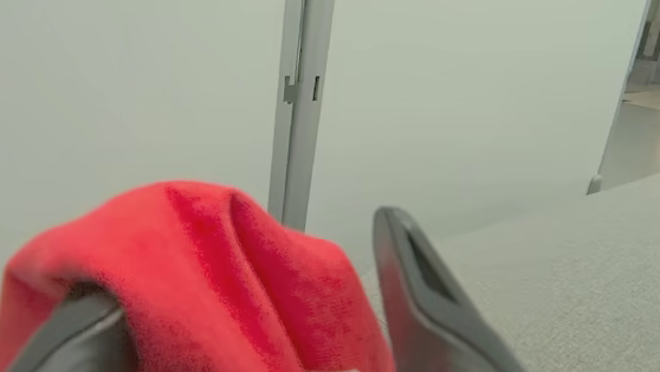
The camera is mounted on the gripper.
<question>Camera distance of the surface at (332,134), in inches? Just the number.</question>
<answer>34.3</answer>
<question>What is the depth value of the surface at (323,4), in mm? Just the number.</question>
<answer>777</answer>
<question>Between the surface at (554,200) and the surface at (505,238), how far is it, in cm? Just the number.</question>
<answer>80.7</answer>
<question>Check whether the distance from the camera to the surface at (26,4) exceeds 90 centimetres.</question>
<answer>Nope.</answer>
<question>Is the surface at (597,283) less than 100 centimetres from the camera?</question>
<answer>Yep.</answer>
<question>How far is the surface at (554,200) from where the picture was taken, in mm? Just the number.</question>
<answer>1440</answer>
